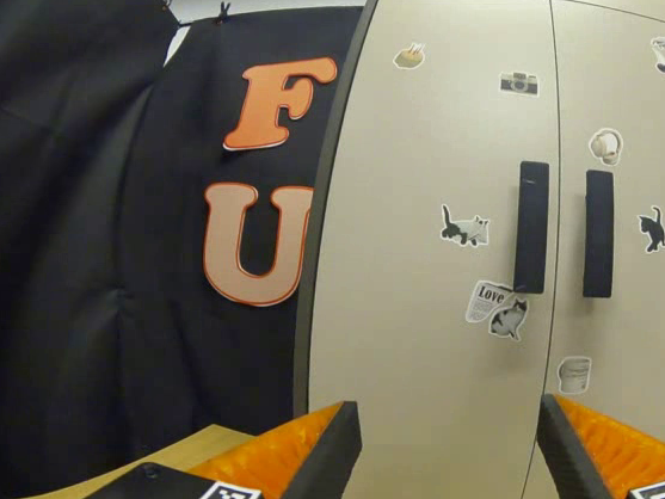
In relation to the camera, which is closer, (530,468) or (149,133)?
(530,468)

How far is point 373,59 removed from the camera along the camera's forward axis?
0.434 metres

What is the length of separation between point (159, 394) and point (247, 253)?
1.715 ft

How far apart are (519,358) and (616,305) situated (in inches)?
4.88

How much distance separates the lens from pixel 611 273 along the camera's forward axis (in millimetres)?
293

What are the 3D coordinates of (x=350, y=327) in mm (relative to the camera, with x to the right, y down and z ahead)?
(16, 93, 396)

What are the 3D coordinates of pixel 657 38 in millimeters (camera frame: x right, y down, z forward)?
(432, -352, 312)

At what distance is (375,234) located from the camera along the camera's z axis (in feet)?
1.307

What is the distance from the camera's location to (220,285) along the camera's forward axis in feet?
3.093

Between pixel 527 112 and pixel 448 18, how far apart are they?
0.204m

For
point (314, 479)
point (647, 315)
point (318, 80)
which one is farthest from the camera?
point (318, 80)

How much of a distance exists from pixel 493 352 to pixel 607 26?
52.1cm

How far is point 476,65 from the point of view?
39.0 cm

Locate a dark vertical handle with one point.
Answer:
(530,227)

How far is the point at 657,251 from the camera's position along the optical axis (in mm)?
298

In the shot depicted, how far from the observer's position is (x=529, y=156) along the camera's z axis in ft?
1.166

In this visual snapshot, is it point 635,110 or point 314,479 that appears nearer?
point 314,479

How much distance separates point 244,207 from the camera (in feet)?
3.062
